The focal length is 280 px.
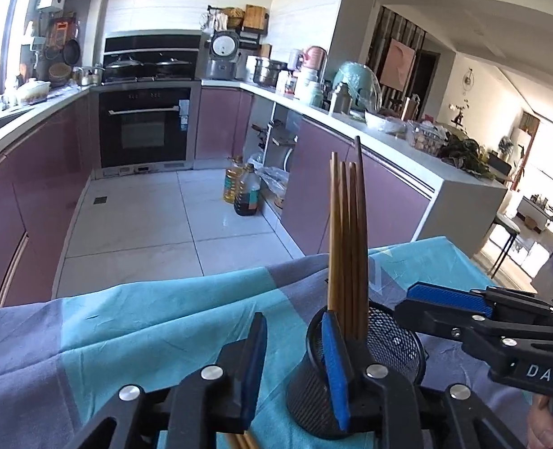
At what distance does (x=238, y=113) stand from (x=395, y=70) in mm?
2480

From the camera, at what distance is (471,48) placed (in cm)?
271.7

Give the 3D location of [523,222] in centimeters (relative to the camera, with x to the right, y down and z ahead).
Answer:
(384.2, -14.7, 306.5)

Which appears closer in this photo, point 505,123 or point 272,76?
point 272,76

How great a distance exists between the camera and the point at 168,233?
1517 mm

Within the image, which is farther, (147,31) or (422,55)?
(422,55)

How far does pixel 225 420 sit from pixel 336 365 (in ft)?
0.13

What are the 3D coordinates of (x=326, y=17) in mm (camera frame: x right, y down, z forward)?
(296, -1369, 1417)

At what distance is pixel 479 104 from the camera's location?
347.6 cm

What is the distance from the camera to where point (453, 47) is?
2943 millimetres

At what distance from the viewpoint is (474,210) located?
760 millimetres

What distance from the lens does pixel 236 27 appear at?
208.4 centimetres

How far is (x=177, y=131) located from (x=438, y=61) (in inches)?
151.70

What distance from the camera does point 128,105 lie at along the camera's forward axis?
5.783ft

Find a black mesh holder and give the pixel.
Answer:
(394, 346)

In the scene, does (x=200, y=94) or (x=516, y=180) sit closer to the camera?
(x=200, y=94)

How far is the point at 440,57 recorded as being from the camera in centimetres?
312.6

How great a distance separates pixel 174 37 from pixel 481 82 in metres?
4.56
